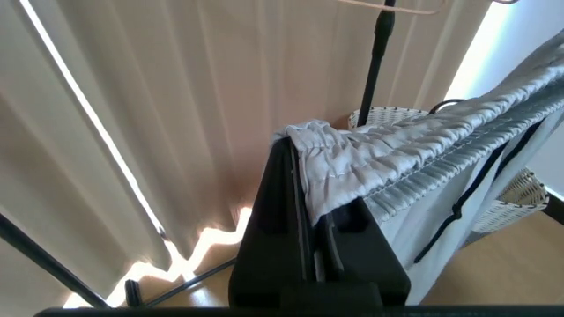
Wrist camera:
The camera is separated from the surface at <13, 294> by seventy-six centimetres.
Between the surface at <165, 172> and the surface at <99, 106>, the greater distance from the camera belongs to the surface at <165, 172>.
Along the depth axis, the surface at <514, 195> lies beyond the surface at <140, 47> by twenty-two centimetres.
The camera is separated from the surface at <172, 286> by ninety-seven centimetres.
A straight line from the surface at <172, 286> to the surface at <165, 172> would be forty-six centimetres long.
